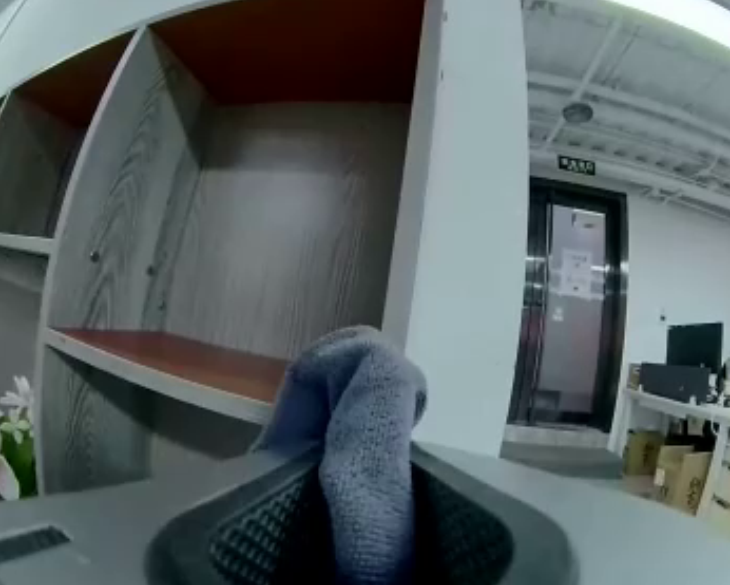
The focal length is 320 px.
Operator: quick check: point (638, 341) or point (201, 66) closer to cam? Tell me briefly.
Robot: Looks like point (201, 66).
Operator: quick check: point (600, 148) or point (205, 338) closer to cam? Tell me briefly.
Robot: Looks like point (205, 338).
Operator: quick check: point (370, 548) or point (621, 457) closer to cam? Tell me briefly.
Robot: Looks like point (370, 548).
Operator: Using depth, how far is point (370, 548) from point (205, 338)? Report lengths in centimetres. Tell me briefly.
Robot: About 27.7 cm apart.
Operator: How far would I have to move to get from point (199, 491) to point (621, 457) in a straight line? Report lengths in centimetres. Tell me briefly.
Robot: That's roughly 352.9 cm.
